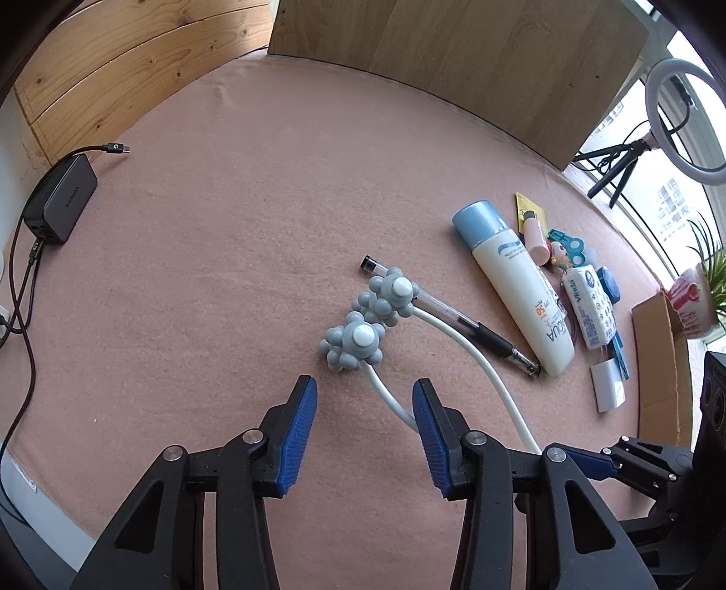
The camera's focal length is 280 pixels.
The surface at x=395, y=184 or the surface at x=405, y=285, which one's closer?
The surface at x=405, y=285.
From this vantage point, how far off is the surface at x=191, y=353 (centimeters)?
11.9cm.
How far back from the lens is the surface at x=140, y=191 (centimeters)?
13.9cm.
